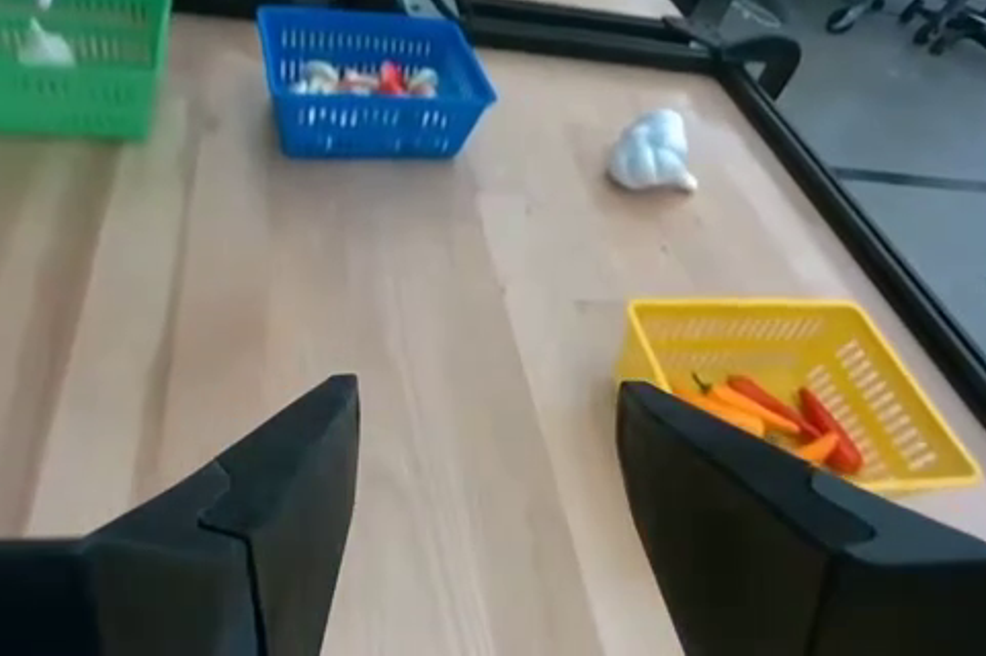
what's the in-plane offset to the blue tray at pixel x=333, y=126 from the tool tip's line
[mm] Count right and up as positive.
(-74, 4)
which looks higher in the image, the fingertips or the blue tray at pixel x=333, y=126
the blue tray at pixel x=333, y=126
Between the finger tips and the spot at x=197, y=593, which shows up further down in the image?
the spot at x=197, y=593
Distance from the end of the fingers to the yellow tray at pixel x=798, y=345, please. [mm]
349
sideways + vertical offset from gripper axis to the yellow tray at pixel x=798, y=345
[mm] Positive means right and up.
(207, -111)
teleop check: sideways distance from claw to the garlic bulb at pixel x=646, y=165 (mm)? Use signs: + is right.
148
